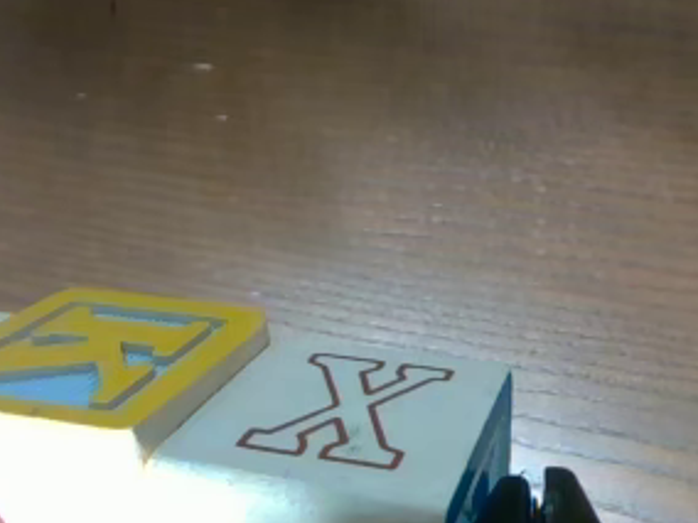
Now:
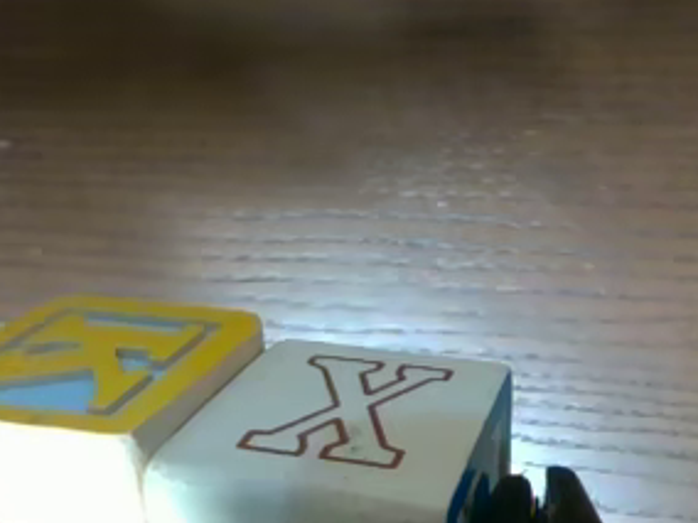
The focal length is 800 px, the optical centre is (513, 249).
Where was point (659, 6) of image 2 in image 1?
out of view
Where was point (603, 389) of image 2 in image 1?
[650, 342]
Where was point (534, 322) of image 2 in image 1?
[601, 285]
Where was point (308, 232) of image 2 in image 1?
[438, 201]
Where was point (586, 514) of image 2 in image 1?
on the gripper
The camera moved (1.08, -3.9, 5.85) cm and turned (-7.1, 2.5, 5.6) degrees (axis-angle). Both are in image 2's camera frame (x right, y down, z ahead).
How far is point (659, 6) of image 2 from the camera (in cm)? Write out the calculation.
Same point in image 1: out of view, so can't triangulate
Depth by eye ≈ 17.6 cm
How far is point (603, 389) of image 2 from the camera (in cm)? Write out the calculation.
Same point in image 1: (650, 342)
Lens distortion: small
Without the rotation = (650, 342) rotated by (7.1, -2.5, -5.6) degrees = (617, 230)
Parallax in y = 230 - 389 = -159 px
Pixels from centre = 230 - 249 = -19 px
Depth = (focal length · move down - pixels from centre · move ahead) / parallax = (800 · (-3.9) - (-19) · 5.85) / (-159) = (-3120 - (-111.15)) / (-159) = -3008.85 / (-159) = 18.9 cm
